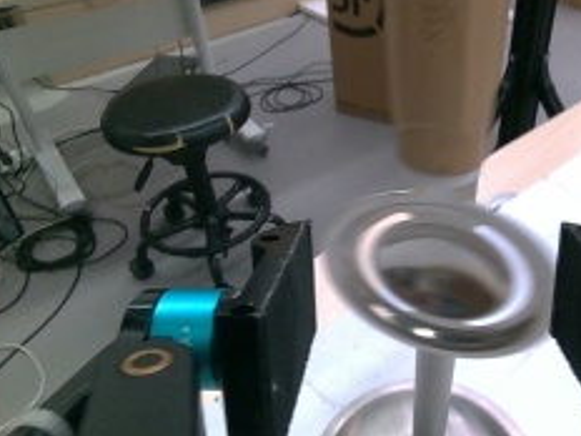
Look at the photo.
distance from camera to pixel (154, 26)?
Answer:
Approximately 192.3cm.
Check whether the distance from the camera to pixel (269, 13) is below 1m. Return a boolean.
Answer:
false
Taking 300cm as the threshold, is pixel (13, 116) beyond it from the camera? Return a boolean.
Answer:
false
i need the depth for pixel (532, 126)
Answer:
It's 155.2cm away.
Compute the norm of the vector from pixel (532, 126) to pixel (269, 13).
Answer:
Straight line: 176.9cm.
